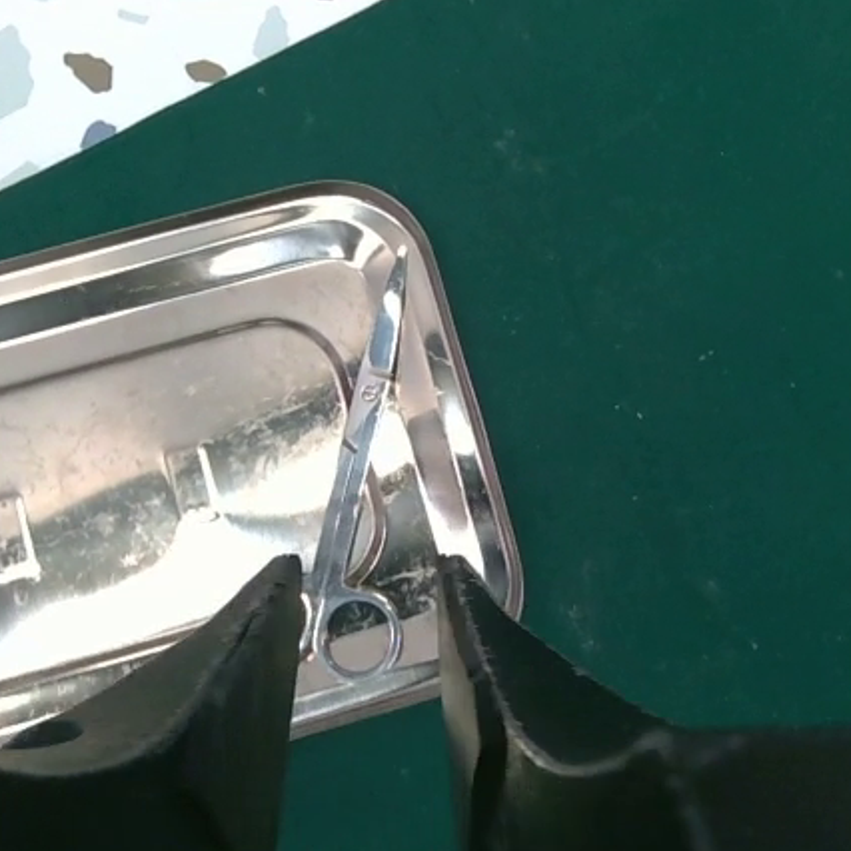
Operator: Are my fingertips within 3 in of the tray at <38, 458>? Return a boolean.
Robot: false
